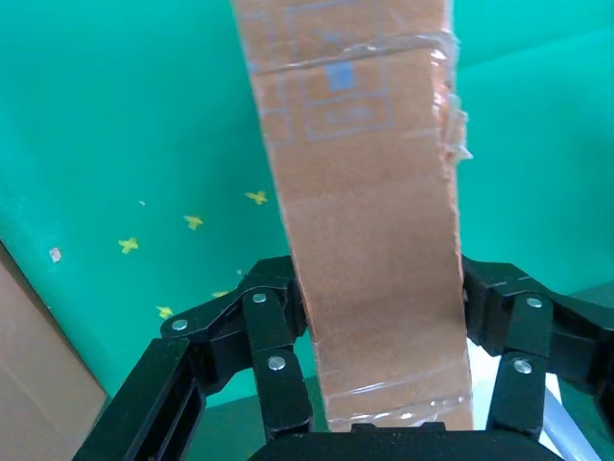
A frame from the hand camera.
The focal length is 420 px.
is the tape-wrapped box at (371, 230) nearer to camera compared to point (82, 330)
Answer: Yep.
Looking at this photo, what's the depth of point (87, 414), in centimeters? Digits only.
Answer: 41.1
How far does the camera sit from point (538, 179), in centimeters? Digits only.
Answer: 38.7
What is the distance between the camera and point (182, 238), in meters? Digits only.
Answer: 0.378
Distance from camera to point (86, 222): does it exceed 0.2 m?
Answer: Yep.
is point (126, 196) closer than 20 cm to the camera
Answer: Nope.
